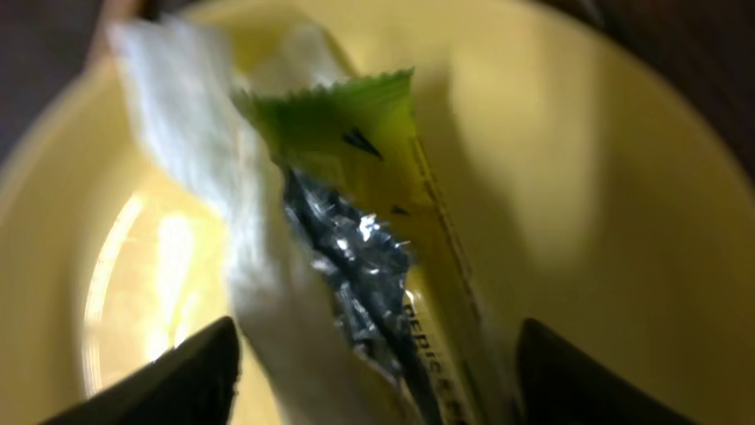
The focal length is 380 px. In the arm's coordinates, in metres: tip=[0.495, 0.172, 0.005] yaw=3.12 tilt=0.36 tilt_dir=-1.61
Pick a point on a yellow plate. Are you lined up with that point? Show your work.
Yellow plate: at (596, 190)
Going straight down, the gripper lands at: (373, 332)
Gap right in the image ≈ 0.057 m
Gap up in the image ≈ 0.039 m
Image right, in the arm's axes = (cos(yaw), sin(yaw)) = (cos(3.12), sin(3.12)) = (-1.000, 0.022)
Image up, in the arm's axes = (-sin(yaw), cos(yaw)) = (-0.022, -1.000)
Move = gap right × image right + gap up × image up = 0.057 × (-1.000, 0.022) + 0.039 × (-0.022, -1.000) = (-0.058, -0.038) m
Target = tip + move = (0.495, 0.172) + (-0.058, -0.038) = (0.437, 0.134) m
Distance to move = √((-0.058)² + (-0.038)²) = 0.069 m
Lined up (within 0.02 m)? 0.069 ≥ 0.02, so no
